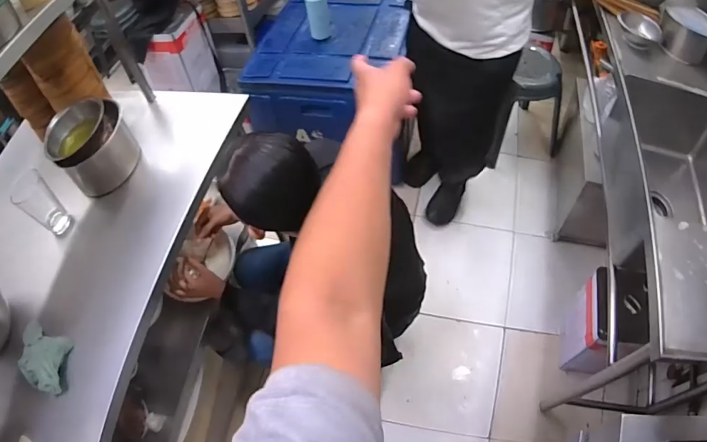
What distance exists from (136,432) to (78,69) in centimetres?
84.1

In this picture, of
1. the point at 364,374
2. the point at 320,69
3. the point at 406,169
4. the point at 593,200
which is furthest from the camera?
the point at 406,169

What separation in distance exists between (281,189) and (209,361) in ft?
2.445

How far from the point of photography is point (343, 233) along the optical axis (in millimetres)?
379

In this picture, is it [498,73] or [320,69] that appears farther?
[320,69]

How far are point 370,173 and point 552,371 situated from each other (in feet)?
4.397

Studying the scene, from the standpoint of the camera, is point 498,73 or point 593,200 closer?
point 498,73

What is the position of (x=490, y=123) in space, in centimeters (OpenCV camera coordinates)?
(41.9, -30.0, 128.6)

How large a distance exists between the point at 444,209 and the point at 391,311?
29.77 inches

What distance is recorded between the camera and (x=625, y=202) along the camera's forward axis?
915mm

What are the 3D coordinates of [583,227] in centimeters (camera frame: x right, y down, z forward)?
(81.0, 2.4, 139.9)

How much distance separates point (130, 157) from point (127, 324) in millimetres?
379

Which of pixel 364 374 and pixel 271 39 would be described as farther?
pixel 271 39

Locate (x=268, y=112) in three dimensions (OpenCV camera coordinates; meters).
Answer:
(-0.336, -0.425, 1.666)

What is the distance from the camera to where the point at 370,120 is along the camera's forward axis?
1.569ft

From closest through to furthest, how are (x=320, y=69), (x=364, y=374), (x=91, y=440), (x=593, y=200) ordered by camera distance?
(x=364, y=374)
(x=91, y=440)
(x=593, y=200)
(x=320, y=69)

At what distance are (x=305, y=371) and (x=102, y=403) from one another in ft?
1.936

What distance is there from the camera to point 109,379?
2.154 feet

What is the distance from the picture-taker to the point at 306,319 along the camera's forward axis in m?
0.330

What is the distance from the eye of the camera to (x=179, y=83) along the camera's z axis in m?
1.701

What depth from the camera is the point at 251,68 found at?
1.530m

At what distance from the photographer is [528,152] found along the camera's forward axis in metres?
2.015

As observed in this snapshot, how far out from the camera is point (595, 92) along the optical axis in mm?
1329
